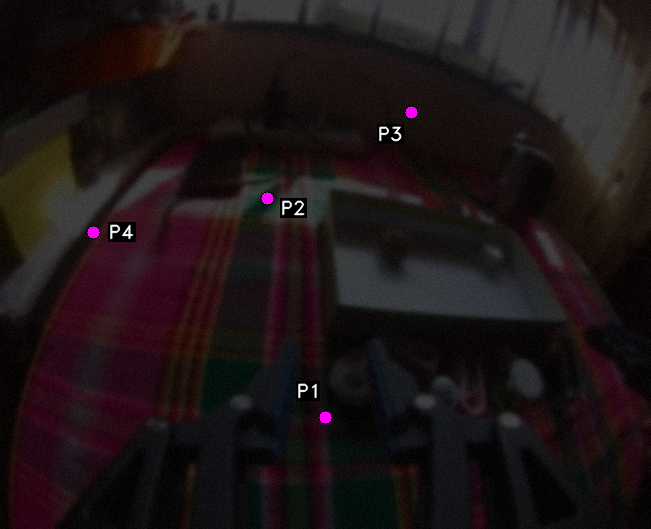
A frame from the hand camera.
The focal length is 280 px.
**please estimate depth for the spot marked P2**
Roughly 0.308 m.

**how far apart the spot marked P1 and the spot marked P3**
Roughly 0.577 m.

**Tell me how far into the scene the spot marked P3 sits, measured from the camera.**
Roughly 0.516 m.

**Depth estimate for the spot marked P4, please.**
Roughly 0.226 m.

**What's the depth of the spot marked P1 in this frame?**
Roughly 0.152 m.

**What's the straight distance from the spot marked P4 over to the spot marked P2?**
Roughly 0.202 m.

